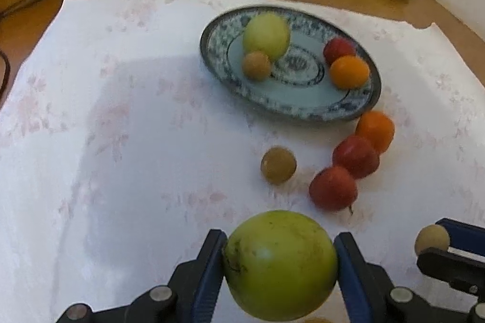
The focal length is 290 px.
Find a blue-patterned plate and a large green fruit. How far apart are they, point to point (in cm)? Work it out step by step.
Blue-patterned plate: pixel (290, 109), depth ≈ 23.1 cm
Large green fruit: pixel (281, 281), depth ≈ 9.2 cm
Offset in the image plane ≈ 8.2 cm
Depth offset = 23.1 - 9.2 = 13.9 cm
Total distance = √(offset in the image plane² + depth offset²) = √(8.2² + 13.9²) = 16.1 cm
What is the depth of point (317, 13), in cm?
36.0
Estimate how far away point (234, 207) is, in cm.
18.3
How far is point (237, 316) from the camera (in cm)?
14.7
